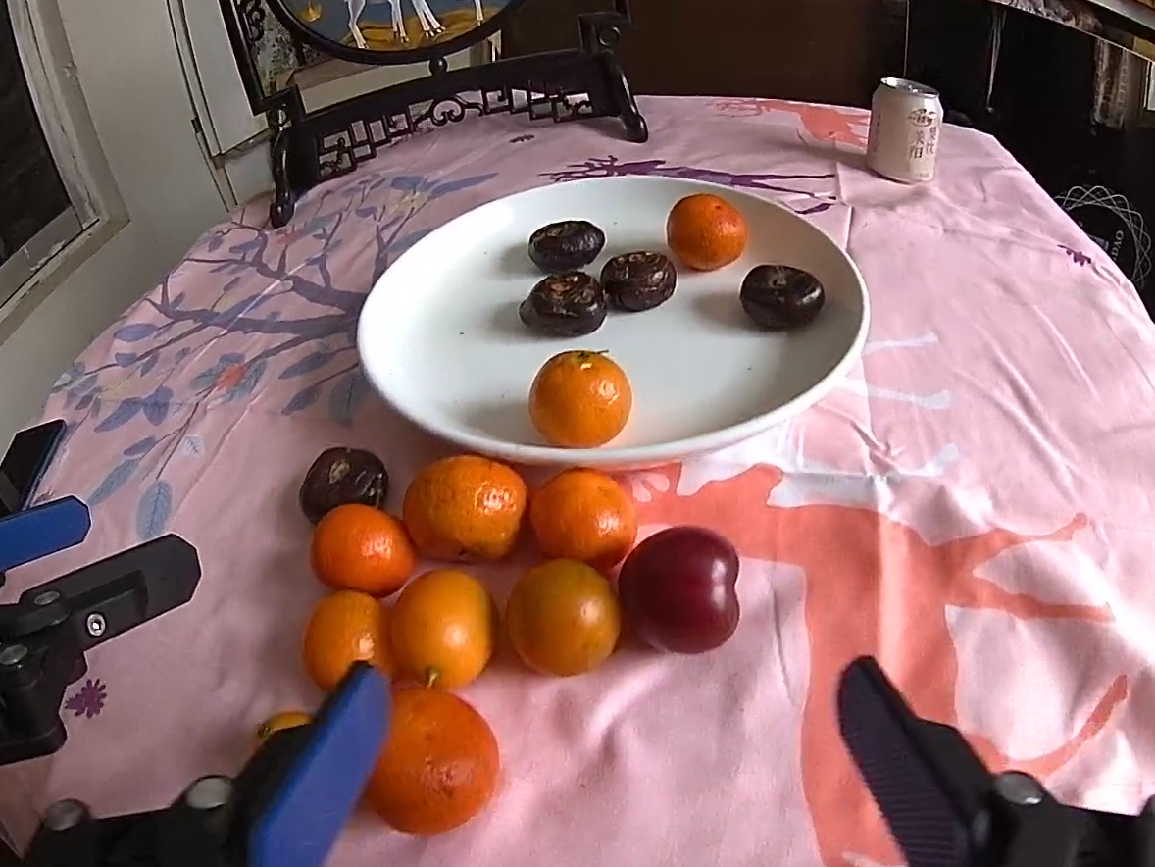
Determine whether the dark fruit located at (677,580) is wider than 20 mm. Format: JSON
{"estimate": true}
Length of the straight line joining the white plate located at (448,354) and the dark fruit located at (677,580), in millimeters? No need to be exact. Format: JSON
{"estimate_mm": 186}
